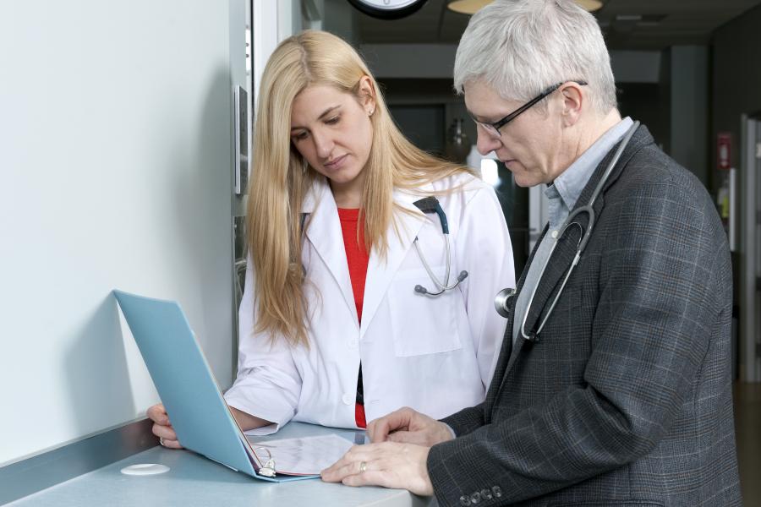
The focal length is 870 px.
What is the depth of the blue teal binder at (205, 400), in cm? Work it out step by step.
Edge pixels: (113, 292), (334, 462)
Physical size ≈ 41.6 cm
Apparent size = √((334 − 113)² + (462 − 292)²) = 279 px
Distance from the camera = focal length × physical size / apparent size = 870 × 41.6 / 279 = 129.7 cm
